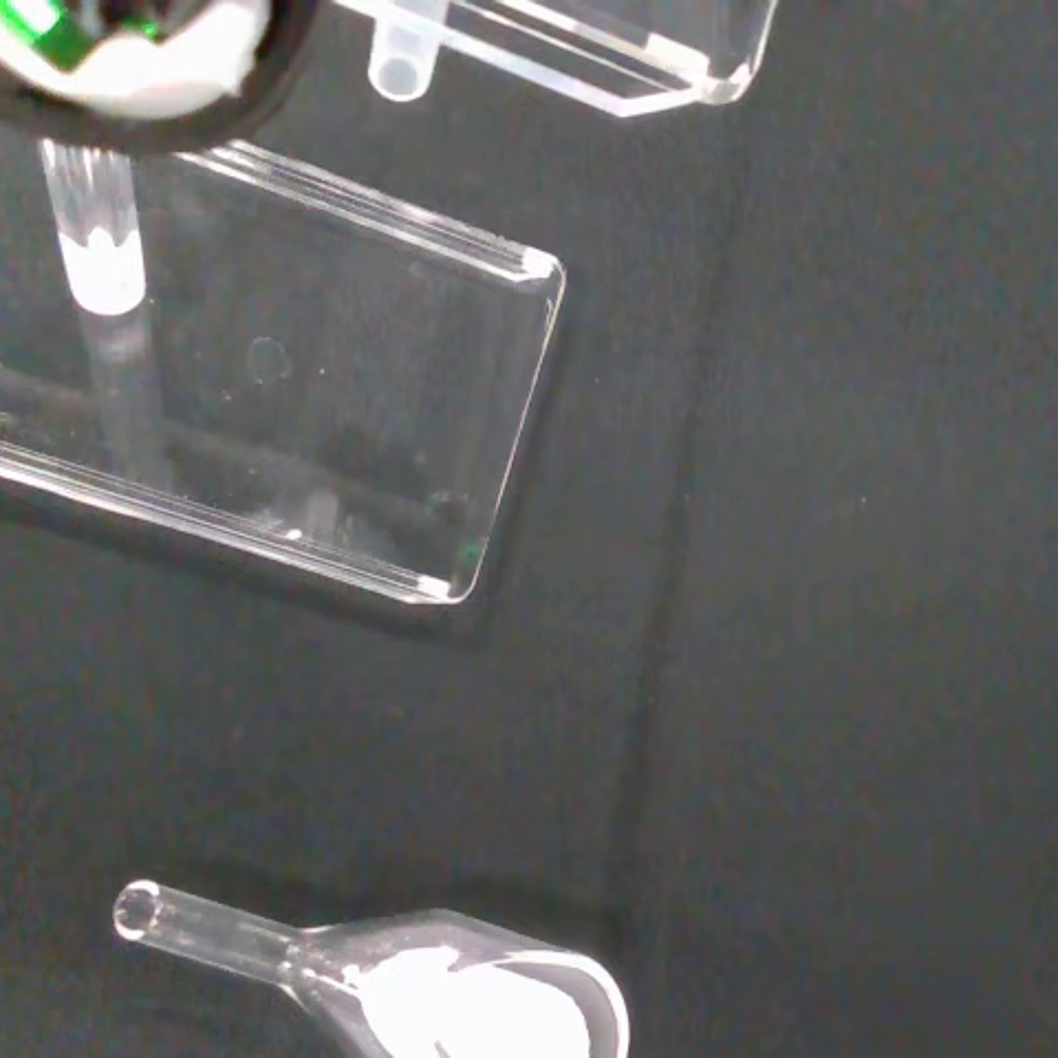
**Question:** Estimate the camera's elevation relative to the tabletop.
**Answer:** It's 30.2 centimeters up.

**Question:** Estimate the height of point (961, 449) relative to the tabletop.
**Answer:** It's 0.0 centimeters up.

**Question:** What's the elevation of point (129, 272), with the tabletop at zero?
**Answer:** It's 2.0 centimeters up.

